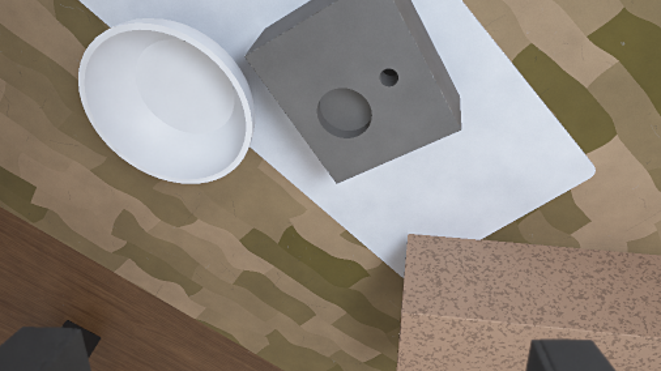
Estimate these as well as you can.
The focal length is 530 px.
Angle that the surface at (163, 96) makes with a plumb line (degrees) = 90
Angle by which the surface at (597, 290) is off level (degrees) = 90
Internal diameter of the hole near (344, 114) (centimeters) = 3.7
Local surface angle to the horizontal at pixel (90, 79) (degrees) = 81
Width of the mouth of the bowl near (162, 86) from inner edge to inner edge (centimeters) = 11.7
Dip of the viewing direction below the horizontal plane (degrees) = 53
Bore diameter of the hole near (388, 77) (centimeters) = 1.2
